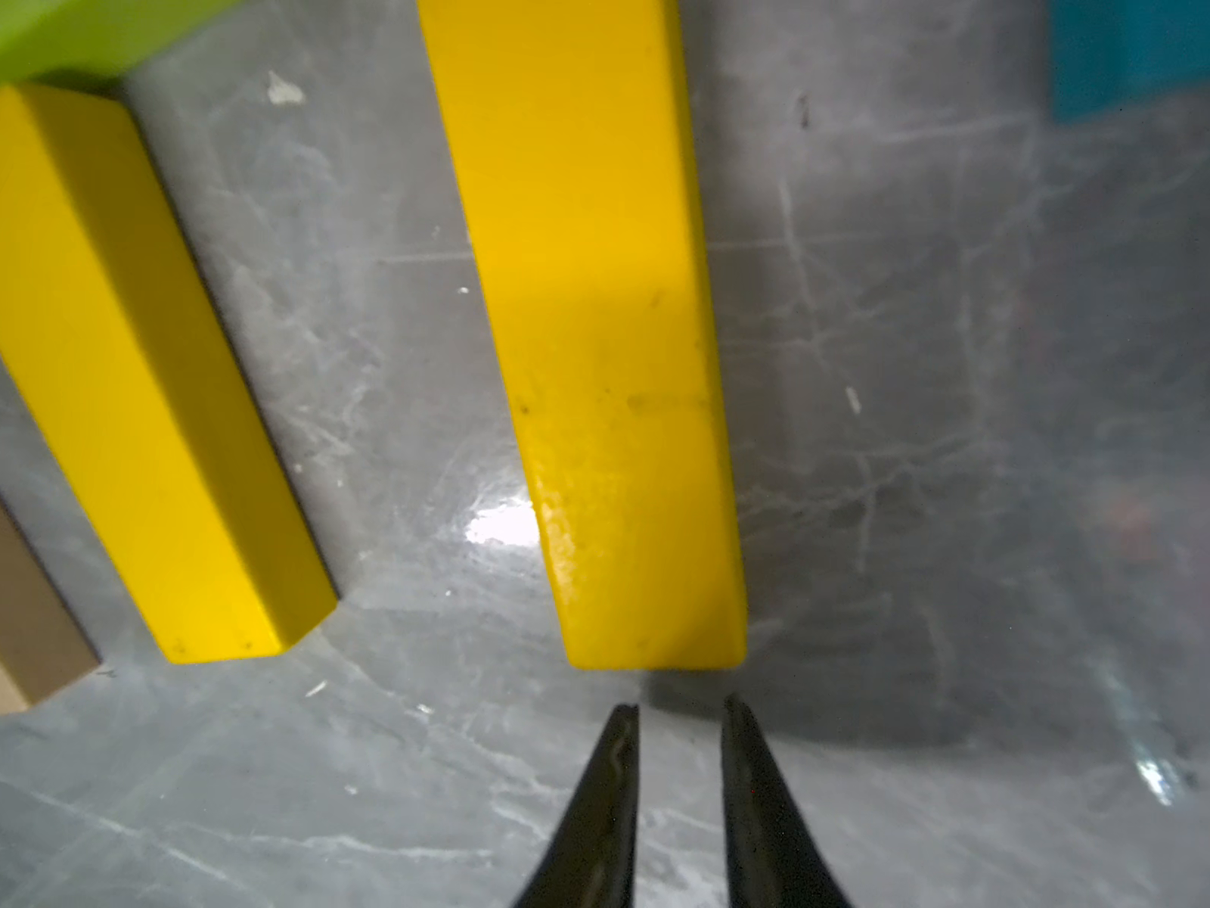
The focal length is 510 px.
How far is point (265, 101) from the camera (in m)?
0.079
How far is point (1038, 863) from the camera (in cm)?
10.0
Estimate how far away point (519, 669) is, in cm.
10.7
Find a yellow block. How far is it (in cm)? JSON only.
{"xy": [560, 77], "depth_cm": 6.0}
